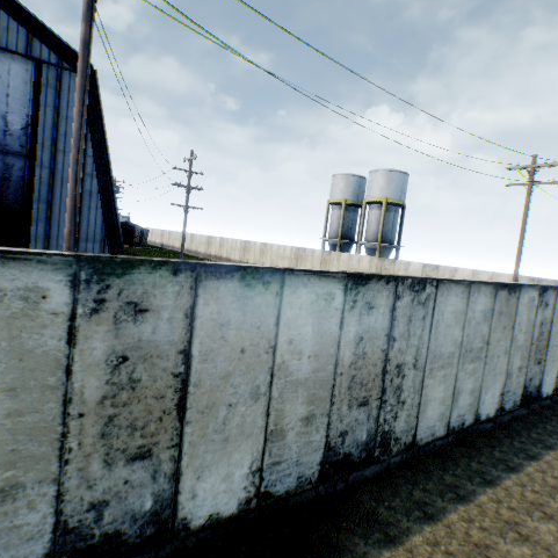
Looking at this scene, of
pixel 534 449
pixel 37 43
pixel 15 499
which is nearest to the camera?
pixel 15 499

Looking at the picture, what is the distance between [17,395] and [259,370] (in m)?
2.65

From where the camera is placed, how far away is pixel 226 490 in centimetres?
495

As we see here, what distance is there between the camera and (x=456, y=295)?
7.61 m

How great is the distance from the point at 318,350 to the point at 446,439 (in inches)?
184

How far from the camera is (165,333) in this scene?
4.13 m

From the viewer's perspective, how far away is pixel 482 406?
354 inches

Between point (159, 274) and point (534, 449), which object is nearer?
point (159, 274)

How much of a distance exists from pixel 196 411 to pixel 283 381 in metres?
1.30

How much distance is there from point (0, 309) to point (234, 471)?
3428 millimetres

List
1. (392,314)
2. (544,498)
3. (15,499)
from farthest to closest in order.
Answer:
1. (544,498)
2. (392,314)
3. (15,499)

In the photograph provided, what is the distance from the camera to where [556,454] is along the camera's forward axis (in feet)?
29.1

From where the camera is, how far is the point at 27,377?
3414 mm

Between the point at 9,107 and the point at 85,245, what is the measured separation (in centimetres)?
702

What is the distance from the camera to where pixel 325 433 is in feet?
19.4

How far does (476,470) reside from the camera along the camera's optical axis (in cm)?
775

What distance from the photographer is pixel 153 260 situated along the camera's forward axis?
12.9ft

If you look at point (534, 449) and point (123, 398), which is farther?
point (534, 449)

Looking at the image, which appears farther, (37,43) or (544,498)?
(37,43)

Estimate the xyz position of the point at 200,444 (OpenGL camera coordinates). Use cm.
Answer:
(-97, -203, -461)

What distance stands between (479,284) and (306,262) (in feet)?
98.7

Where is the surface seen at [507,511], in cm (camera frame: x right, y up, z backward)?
(393, -399, -661)

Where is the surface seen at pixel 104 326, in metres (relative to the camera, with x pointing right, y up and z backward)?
(-1.76, -0.48, -3.74)
